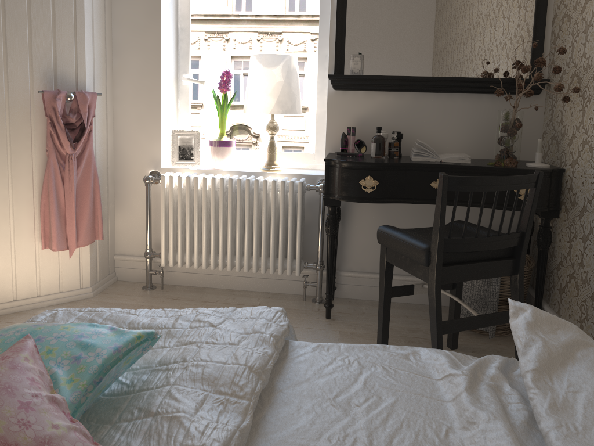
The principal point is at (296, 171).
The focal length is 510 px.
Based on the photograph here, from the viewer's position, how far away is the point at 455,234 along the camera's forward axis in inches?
82.4

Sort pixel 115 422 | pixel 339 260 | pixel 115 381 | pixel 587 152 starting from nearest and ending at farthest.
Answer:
pixel 115 422 < pixel 115 381 < pixel 587 152 < pixel 339 260

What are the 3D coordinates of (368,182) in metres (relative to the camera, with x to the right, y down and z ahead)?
(0.33, 0.05, 2.39)

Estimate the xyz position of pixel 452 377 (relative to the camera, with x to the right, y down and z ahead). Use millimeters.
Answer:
(332, 438, 1090)

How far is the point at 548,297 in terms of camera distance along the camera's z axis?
8.10ft

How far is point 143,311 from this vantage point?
136cm

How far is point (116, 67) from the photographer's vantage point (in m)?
2.93

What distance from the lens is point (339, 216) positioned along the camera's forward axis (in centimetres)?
279

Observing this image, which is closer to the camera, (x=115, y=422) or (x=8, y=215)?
(x=115, y=422)

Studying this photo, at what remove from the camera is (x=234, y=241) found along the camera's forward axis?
9.43 ft

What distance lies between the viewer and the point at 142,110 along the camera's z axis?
9.66 ft

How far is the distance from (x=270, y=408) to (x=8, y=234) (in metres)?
2.06

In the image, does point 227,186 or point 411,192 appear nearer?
point 411,192

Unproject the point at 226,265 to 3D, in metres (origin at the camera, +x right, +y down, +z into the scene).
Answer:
(-0.39, 0.52, 2.86)

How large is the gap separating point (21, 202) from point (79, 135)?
1.42ft

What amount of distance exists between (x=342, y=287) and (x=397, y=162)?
0.88 m

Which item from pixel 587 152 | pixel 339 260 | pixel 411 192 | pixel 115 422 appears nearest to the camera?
pixel 115 422

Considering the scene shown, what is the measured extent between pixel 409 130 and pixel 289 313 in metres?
1.16

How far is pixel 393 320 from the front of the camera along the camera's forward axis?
261 centimetres

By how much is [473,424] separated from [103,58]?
2.59m

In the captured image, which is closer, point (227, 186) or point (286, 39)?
point (227, 186)

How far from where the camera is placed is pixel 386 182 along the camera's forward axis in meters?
2.39

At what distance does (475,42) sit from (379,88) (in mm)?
544
